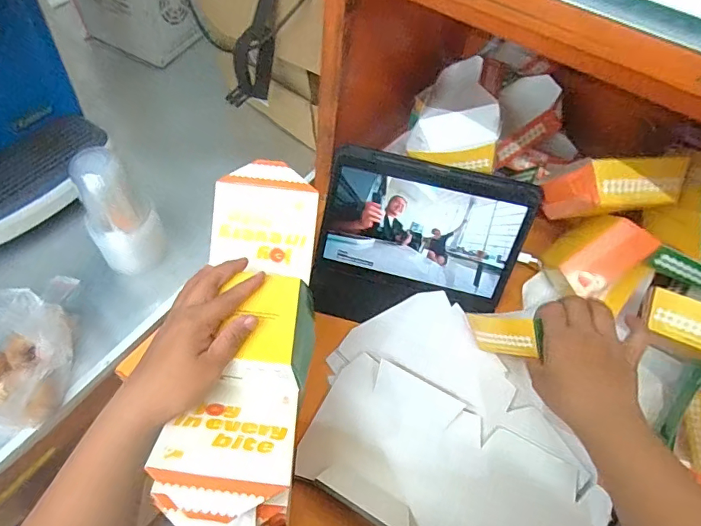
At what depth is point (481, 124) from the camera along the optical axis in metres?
0.645

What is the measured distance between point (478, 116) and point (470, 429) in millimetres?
403

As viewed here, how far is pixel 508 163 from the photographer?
0.676m

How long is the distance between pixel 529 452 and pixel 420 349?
169 mm

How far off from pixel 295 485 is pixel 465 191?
0.406 m

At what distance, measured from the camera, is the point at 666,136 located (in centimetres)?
75.8

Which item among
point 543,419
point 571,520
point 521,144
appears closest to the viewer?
point 571,520

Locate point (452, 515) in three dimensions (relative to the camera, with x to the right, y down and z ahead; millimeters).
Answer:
(109, 272, 514)

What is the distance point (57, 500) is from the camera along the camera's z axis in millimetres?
333

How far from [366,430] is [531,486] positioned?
7.56 inches

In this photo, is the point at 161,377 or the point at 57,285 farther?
the point at 57,285

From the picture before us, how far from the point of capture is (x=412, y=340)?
624 mm

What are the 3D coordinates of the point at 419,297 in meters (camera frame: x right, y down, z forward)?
(0.094, 0.048, 0.655)

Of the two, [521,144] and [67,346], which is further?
[521,144]

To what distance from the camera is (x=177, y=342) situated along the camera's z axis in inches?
15.03

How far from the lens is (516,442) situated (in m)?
0.568

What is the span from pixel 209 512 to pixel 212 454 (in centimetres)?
4.4

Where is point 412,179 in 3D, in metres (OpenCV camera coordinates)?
(0.078, -0.107, 0.602)

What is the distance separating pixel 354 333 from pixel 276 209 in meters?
0.216

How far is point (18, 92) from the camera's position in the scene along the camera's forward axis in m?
0.631

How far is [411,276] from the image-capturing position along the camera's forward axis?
0.658 meters

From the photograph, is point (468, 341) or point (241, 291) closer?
point (241, 291)

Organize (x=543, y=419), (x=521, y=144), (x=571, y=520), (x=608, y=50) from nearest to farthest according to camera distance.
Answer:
(x=608, y=50) < (x=571, y=520) < (x=543, y=419) < (x=521, y=144)
